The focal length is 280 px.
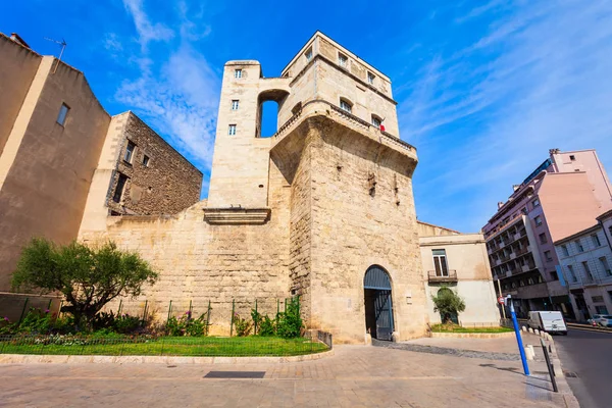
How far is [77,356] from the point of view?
7.85 m

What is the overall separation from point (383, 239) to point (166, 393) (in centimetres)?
1240

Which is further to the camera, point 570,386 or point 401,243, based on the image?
point 401,243

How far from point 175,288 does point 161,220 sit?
12.4 feet

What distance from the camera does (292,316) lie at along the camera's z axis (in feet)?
38.3

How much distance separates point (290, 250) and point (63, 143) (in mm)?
13358

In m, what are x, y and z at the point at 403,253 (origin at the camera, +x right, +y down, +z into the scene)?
(5.58, 2.83, 16.14)

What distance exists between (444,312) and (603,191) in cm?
3374

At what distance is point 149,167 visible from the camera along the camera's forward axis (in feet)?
66.4

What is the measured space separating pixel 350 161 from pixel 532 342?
12687 mm

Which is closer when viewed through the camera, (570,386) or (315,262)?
(570,386)

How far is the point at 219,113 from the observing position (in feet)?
58.2

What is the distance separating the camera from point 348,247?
13.7 metres

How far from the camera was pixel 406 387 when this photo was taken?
18.4ft

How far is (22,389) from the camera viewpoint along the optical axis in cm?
516

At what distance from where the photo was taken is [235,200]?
15.6 meters

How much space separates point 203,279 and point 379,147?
12237 mm

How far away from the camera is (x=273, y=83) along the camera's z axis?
1870cm

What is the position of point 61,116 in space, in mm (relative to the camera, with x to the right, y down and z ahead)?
(-13090, -4673, 15109)

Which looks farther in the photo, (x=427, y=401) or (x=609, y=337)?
(x=609, y=337)

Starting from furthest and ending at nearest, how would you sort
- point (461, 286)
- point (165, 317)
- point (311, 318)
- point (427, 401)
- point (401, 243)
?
point (461, 286), point (401, 243), point (165, 317), point (311, 318), point (427, 401)

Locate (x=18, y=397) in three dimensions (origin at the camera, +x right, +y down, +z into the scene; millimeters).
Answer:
(-4781, 3219, 4695)

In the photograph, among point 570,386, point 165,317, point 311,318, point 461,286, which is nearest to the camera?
point 570,386
